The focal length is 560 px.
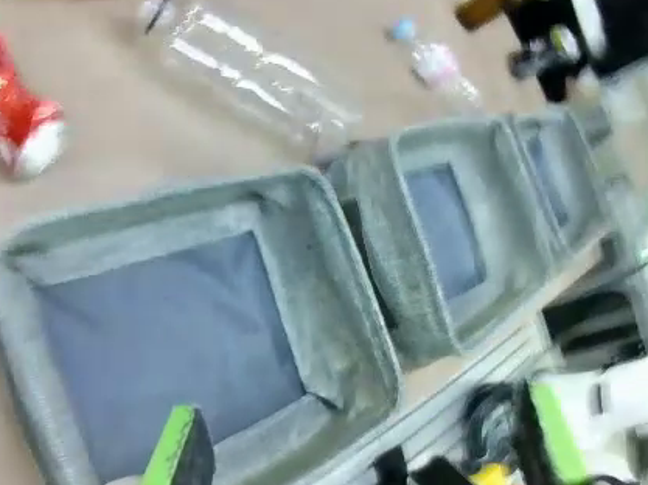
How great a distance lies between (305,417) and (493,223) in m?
0.39

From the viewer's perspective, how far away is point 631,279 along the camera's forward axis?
5.794ft

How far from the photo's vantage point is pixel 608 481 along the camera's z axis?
0.09 m

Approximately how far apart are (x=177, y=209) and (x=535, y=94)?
0.91m

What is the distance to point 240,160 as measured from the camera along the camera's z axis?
523 millimetres

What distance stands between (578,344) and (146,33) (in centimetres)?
208.1

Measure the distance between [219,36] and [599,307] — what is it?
1975 millimetres

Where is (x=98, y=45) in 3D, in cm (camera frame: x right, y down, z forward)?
(-19.6, -17.7, 45.2)

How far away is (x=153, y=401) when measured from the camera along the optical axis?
1.300 feet

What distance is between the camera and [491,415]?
2.885 ft

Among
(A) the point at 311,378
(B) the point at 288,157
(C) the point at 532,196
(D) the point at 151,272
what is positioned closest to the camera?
(D) the point at 151,272

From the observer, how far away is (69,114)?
0.42 meters

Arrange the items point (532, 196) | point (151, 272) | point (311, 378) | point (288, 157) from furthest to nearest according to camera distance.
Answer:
point (532, 196), point (288, 157), point (311, 378), point (151, 272)

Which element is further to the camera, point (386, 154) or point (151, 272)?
point (386, 154)

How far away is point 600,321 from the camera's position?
6.680ft

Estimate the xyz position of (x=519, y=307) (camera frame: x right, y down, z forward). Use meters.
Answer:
(0.227, 0.073, 0.623)

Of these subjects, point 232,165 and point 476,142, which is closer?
point 232,165

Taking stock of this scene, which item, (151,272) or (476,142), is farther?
(476,142)

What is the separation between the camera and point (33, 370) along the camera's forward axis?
0.903 feet

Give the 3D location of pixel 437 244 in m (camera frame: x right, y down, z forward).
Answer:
(0.140, 0.002, 0.685)

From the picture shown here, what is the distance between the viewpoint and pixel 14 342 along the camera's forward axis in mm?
273

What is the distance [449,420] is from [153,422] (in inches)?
22.26

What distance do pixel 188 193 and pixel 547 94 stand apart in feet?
3.28
